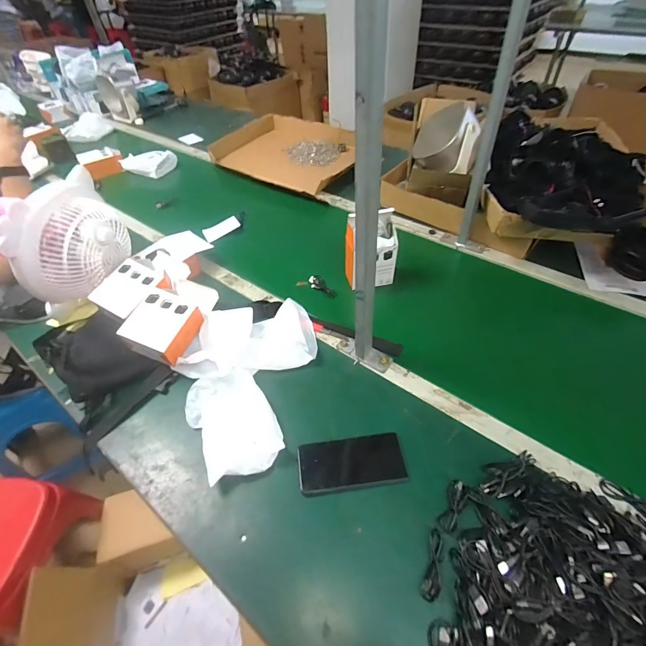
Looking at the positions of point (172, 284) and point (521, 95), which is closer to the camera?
point (172, 284)

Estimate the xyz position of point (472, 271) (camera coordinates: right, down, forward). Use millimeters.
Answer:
(382, -131, 909)

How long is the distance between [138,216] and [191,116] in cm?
89.5

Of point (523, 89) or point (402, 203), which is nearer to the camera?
point (402, 203)

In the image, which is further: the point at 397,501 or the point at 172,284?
the point at 172,284

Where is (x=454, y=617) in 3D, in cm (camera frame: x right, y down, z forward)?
(15.4, 34.3, 41.6)

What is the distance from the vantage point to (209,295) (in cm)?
74.1

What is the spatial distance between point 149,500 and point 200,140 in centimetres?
137.3

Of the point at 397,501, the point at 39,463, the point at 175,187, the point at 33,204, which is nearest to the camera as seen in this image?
the point at 397,501

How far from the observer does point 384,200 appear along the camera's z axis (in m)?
0.98

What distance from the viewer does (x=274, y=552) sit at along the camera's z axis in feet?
1.55

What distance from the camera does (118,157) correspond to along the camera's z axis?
1242mm

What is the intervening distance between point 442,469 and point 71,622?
2.720ft

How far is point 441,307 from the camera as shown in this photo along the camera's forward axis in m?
1.02

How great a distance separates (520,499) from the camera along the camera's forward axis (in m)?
0.48

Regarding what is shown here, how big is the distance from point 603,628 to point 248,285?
29.97 inches

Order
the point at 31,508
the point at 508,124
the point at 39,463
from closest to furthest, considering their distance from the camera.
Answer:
the point at 31,508 → the point at 508,124 → the point at 39,463

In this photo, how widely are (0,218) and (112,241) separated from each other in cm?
17.5

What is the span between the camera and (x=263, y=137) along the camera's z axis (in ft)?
4.35

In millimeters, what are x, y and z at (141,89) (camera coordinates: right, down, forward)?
(-820, -1056, 1613)

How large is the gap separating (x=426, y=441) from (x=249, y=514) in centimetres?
28.5

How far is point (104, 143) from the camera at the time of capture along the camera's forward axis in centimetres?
151.5

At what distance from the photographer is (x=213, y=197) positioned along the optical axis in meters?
1.09
